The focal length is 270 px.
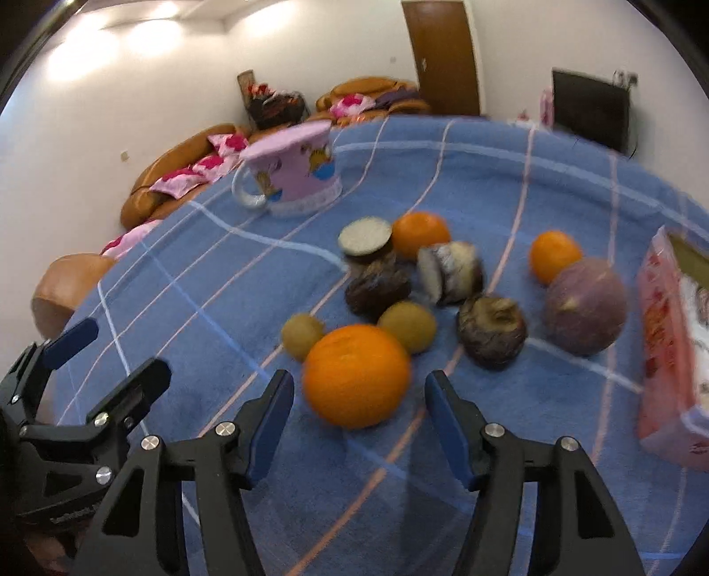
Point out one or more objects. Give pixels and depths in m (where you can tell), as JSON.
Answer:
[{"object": "purple fruit", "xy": [585, 306], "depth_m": 0.091}, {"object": "large orange", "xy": [357, 375], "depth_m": 0.100}, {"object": "pink carton", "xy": [669, 350]}, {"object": "blue checked tablecloth", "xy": [510, 186], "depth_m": 0.203}]

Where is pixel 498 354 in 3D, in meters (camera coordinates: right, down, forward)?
(0.065, 0.023, 0.112)

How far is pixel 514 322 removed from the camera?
0.114 metres

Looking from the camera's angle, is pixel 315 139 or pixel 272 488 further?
pixel 315 139

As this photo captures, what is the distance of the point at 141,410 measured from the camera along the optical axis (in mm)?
82

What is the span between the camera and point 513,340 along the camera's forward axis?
112 millimetres

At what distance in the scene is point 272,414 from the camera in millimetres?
85

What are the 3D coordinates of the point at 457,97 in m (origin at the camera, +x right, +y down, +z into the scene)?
(1.470, -3.059, 2.938)

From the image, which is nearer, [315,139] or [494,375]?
[494,375]

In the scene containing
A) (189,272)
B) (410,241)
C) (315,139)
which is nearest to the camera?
(410,241)

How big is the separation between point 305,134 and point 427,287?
184mm

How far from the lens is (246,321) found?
0.176 meters

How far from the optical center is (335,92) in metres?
2.841

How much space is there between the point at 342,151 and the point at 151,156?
310.4 cm

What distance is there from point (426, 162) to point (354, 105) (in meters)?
3.234

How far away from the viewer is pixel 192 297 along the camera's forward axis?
0.687 feet

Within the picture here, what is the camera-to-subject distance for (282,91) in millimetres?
2846

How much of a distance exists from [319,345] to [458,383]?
69mm
